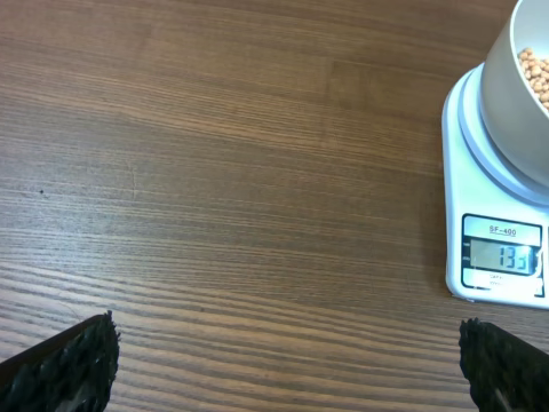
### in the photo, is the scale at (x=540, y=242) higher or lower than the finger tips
higher

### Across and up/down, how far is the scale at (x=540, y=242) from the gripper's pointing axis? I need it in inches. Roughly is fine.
7 in to the right / 3 in down

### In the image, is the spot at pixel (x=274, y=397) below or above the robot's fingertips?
below

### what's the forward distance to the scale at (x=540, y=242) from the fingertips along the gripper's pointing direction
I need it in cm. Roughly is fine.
17 cm

